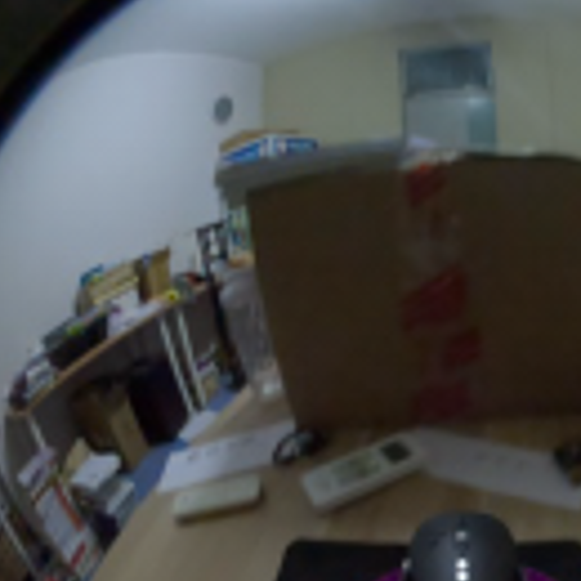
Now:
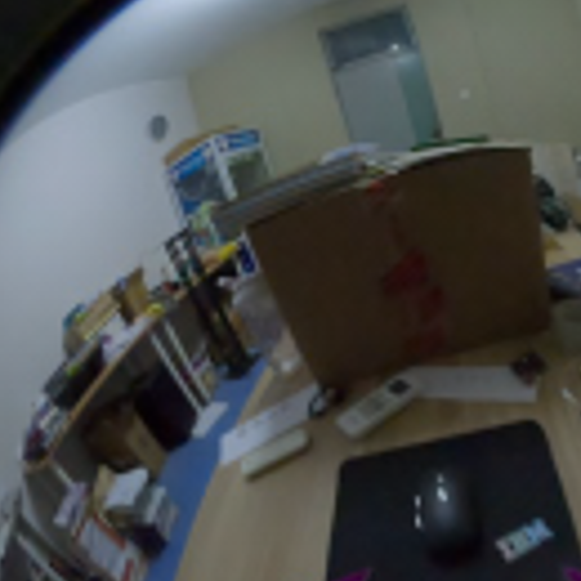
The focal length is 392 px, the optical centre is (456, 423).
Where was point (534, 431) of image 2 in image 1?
[580, 556]
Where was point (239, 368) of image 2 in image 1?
[241, 381]
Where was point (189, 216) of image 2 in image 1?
[231, 211]
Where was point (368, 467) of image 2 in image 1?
[323, 559]
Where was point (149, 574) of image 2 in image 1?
[100, 564]
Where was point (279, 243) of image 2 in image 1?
[280, 222]
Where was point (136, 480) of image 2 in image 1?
[106, 466]
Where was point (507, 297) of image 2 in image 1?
[562, 359]
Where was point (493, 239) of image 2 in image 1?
[562, 277]
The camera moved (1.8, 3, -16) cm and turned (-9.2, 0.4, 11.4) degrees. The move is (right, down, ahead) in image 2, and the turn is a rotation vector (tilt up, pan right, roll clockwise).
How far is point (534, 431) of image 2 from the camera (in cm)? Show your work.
Same point in image 1: (580, 556)
Lens distortion: too large to triangulate
Estimated depth ~ 46.0 cm
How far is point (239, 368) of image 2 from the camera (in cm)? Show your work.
Same point in image 1: (241, 381)
Lens distortion: too large to triangulate
Estimated depth ~ 251.5 cm
